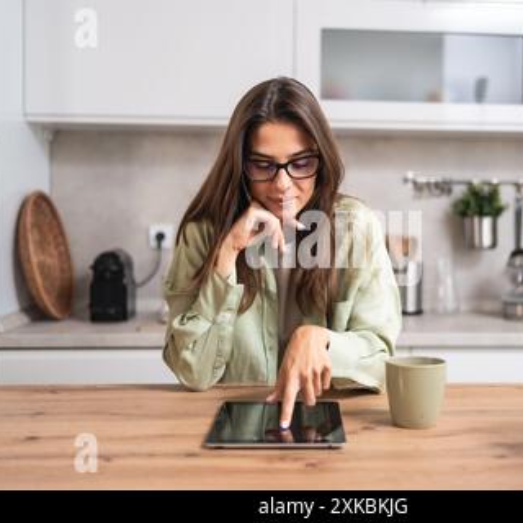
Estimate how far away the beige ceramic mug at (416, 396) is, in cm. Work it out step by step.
Opposite edges: (416, 356), (416, 429)
Physical span ≈ 9.9 cm
Span in the image = 429 - 356 = 73 px
Focal length ≈ 780 px
Depth = focal length * physical span / span in the image = 780 * 9.9 / 73 = 105.8 cm
